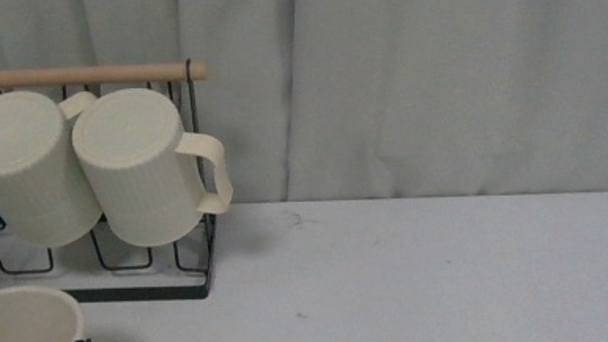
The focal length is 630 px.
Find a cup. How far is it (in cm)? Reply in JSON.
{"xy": [136, 152], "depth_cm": 41.4}
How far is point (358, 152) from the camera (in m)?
0.598
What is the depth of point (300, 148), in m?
0.592
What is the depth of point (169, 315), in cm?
49.7
